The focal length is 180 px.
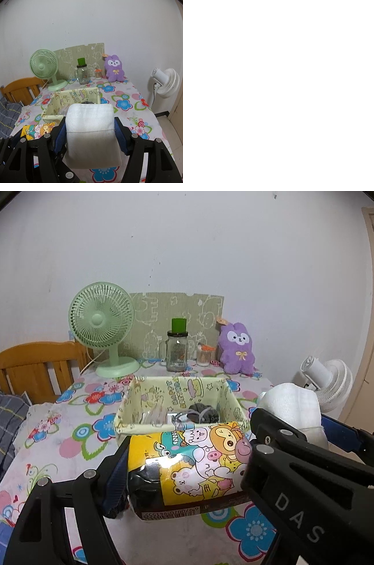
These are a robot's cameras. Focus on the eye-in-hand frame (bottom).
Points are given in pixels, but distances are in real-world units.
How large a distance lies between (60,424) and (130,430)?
26.8 centimetres

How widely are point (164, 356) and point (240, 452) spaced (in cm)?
69.5

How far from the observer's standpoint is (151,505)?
0.07 m

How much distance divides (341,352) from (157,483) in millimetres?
1243

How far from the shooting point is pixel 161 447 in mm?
93

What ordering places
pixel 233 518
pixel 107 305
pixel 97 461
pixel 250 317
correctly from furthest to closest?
1. pixel 250 317
2. pixel 107 305
3. pixel 97 461
4. pixel 233 518

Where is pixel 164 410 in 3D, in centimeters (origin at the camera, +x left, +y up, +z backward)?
(4.9, -6.6, -36.4)

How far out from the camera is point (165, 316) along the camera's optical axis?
693mm

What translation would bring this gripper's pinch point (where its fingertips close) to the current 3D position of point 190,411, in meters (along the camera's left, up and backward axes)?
(-0.004, -0.021, -0.225)

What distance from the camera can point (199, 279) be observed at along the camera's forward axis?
0.63 meters

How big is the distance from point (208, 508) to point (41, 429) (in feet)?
1.46

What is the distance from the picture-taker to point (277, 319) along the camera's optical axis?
715mm

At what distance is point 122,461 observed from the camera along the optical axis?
80mm

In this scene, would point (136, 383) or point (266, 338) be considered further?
point (266, 338)

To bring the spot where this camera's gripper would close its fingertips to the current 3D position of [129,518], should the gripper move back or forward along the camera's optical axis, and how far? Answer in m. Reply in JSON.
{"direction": "forward", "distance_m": 0.053}

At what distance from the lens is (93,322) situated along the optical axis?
449 millimetres

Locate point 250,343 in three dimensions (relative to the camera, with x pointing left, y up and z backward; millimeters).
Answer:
(-249, 138, -663)

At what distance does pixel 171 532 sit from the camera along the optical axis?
16.9 cm

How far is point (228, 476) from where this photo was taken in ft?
0.27

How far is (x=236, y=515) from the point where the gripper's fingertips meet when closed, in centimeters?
17.8

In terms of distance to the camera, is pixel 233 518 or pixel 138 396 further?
pixel 138 396

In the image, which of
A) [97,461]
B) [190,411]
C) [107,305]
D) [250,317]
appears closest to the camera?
[97,461]

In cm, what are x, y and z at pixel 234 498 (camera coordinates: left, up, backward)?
(-2.5, -6.3, -7.6)

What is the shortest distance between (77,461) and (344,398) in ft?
3.11

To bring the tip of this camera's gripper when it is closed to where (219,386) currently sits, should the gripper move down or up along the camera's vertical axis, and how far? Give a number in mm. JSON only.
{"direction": "up", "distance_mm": 28}

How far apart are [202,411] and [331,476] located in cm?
30.6

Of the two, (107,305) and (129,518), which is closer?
(129,518)
